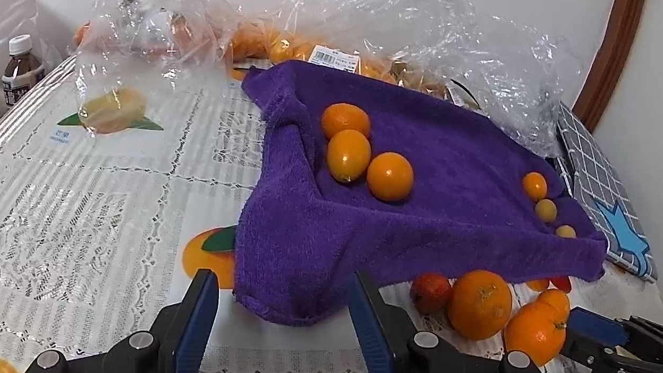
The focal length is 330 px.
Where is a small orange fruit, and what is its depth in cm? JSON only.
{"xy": [389, 171], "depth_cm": 21.1}
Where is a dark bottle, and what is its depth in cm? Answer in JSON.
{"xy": [23, 70], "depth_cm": 26.9}
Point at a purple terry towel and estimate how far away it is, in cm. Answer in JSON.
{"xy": [307, 231], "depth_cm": 15.4}
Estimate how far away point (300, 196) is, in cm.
16.1
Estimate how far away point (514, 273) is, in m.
0.194
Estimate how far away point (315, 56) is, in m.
0.377
